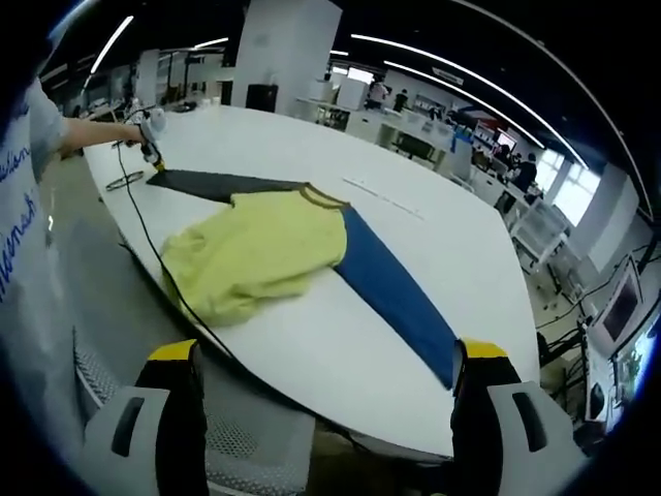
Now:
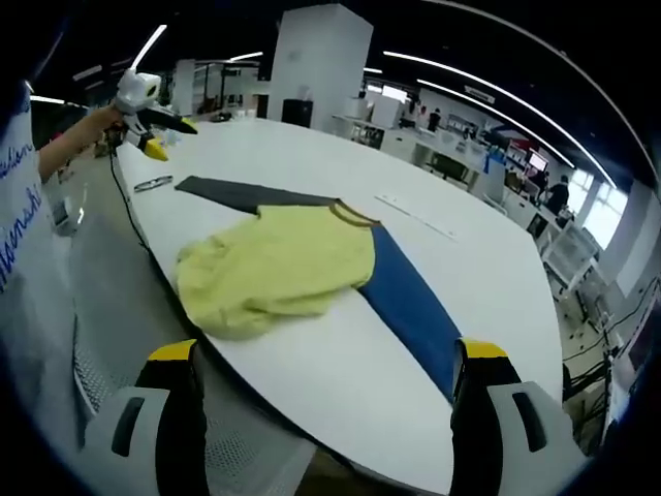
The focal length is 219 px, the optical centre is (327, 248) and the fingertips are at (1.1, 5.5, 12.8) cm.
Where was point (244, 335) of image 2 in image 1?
[232, 320]
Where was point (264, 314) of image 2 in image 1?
[249, 299]
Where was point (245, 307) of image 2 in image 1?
[231, 293]
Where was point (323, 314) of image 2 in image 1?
[303, 294]
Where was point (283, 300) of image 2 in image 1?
[265, 283]
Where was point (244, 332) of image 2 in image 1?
[232, 317]
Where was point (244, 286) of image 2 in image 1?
[226, 274]
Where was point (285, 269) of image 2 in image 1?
[263, 254]
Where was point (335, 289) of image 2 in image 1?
[312, 270]
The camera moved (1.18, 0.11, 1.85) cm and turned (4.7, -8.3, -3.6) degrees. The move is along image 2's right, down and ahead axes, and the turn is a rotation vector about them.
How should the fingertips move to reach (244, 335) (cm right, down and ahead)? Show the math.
In image 1: (232, 320)
Lens distortion: too large to triangulate
Depth ≈ 25.0 cm
Right of the camera ≈ -10.7 cm
Down from the camera ≈ 11.1 cm
Offset = (right, down, depth) − fingertips = (-10.7, 11.1, 25.0) − (1.1, 5.5, 12.8) = (-11.8, 5.6, 12.2) cm
Is that point where the fingertips would close? no
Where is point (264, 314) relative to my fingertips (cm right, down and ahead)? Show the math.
In image 1: (249, 299)
Lens distortion: too large to triangulate
Depth ≈ 26.7 cm
Right of the camera ≈ -8.2 cm
Down from the camera ≈ 8.6 cm
Offset = (right, down, depth) − fingertips = (-8.2, 8.6, 26.7) − (1.1, 5.5, 12.8) = (-9.3, 3.1, 13.9) cm
Is that point where the fingertips would close? no
